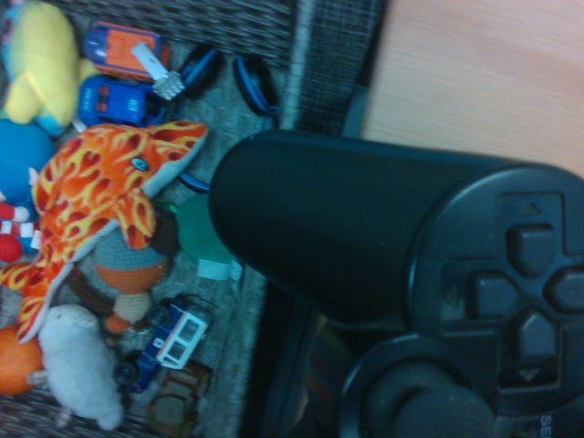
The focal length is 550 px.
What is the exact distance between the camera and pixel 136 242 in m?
0.595

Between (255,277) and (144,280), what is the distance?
315 millimetres

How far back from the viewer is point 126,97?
0.622 m

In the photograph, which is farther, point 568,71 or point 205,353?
point 205,353

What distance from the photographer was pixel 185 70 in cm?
61.8

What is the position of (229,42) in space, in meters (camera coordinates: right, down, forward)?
(-0.071, -0.188, 0.613)

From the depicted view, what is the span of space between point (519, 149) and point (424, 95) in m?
0.042

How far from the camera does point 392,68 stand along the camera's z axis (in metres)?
0.216

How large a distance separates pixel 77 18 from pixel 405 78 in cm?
56.9

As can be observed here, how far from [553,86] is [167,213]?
0.482 m

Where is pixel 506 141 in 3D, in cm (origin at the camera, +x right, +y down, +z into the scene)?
(8.3, -2.8, 21.7)

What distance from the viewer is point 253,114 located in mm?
653

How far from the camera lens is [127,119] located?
62.1cm

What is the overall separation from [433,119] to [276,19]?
1.208ft

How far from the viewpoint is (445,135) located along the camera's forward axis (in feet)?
0.710

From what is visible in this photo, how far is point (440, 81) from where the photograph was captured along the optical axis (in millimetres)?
216

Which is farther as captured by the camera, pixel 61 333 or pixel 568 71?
pixel 61 333

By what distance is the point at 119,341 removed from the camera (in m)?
0.669

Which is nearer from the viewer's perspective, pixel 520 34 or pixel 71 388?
pixel 520 34

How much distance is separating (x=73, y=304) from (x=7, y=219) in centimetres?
12.5

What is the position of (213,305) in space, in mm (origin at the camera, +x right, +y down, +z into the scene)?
(-96, 112, 669)
